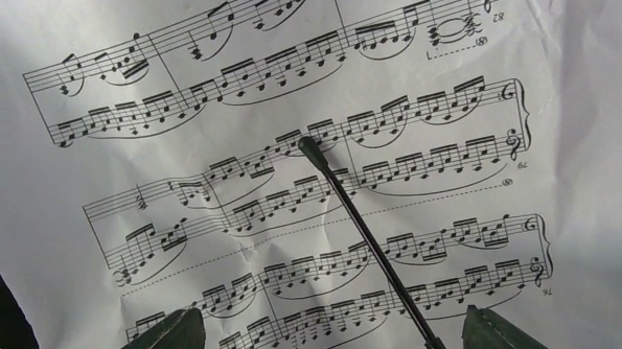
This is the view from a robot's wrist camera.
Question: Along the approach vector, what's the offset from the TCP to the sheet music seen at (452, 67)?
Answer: 5.5cm

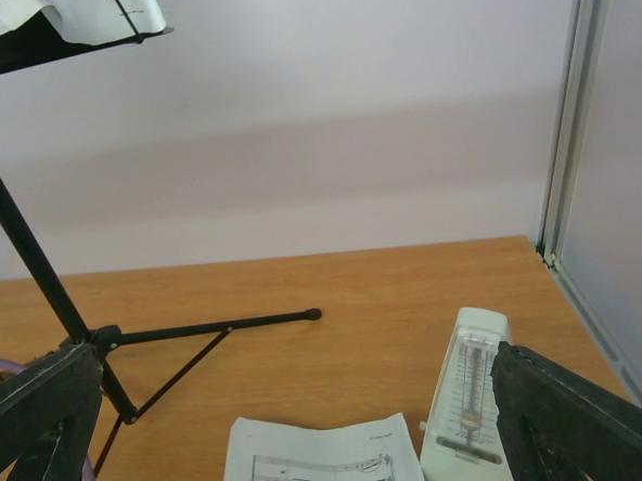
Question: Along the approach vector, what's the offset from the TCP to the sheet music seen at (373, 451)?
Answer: 23.4cm

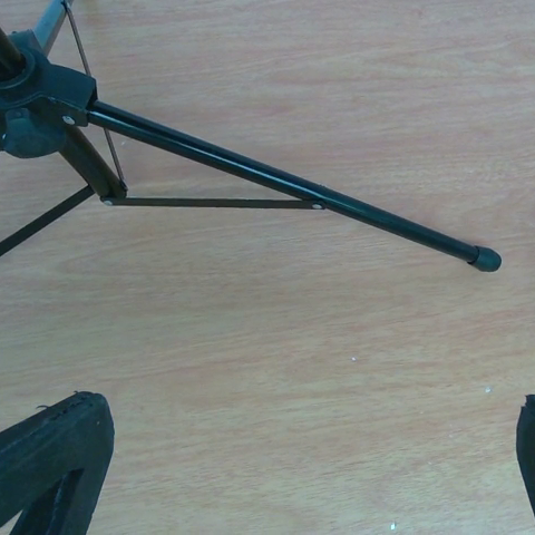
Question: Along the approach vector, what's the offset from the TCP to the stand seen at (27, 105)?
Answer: 14.9cm

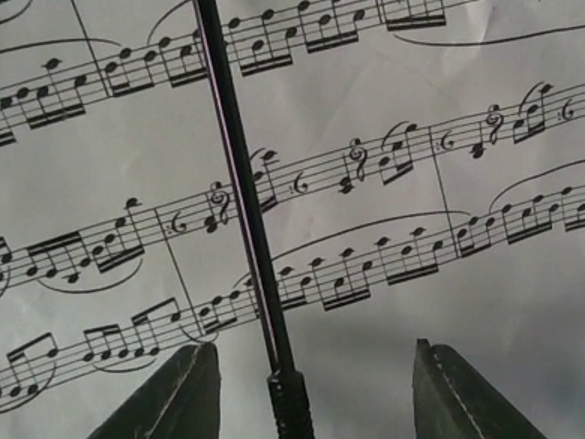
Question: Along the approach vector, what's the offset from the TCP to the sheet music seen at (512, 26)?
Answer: 2.6cm

